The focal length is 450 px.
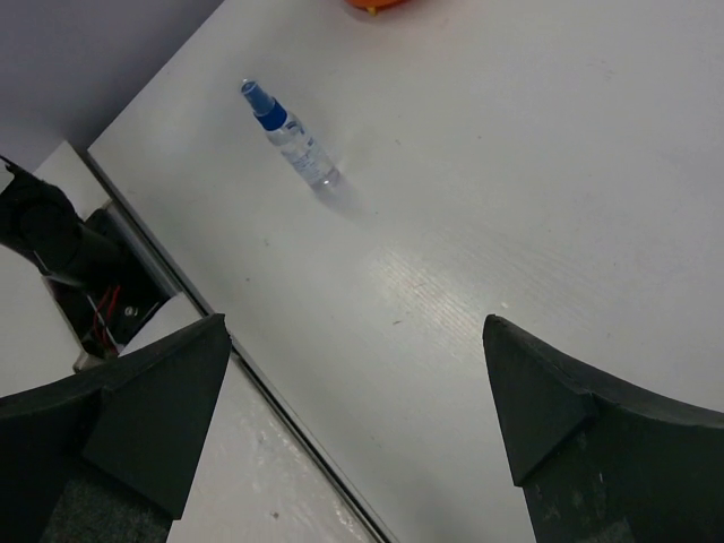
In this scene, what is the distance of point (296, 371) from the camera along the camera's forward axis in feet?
1.215

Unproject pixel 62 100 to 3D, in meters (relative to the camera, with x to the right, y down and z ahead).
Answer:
(-0.441, -0.240, 0.625)

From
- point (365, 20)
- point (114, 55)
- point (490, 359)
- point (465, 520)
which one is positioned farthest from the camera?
point (114, 55)

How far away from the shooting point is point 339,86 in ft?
1.586

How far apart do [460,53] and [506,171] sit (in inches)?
5.92

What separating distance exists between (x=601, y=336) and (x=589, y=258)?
2.24 inches

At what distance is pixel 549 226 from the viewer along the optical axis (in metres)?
0.335

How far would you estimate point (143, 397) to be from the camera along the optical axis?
0.311 feet

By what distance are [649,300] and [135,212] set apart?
54.1cm

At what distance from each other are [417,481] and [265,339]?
0.177m

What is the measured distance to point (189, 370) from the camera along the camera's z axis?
117 mm

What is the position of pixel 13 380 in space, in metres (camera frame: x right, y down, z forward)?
(-0.410, 0.128, 0.501)

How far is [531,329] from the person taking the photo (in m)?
0.312

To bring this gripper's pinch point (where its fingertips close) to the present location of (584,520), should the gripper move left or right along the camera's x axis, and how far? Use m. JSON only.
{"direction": "right", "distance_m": 0.044}

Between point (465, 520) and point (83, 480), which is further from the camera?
point (465, 520)

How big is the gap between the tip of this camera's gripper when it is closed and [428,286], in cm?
21.2

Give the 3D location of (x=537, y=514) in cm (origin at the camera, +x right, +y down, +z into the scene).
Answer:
(3.8, 5.6, 10.0)

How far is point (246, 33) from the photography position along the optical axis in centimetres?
59.7

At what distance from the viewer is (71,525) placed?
0.248 feet

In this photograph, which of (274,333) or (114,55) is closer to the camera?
(274,333)

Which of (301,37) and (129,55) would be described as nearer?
(301,37)

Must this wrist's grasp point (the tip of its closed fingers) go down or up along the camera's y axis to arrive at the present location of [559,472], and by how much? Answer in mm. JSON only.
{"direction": "down", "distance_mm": 22}

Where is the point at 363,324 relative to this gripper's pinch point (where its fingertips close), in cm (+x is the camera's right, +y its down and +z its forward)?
(-0.1, 2.6, 21.4)

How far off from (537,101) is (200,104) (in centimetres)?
41.8

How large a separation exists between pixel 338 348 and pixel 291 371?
0.047 m

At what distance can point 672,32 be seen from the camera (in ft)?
1.175

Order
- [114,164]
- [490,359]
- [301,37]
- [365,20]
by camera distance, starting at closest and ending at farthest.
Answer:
[490,359]
[365,20]
[301,37]
[114,164]
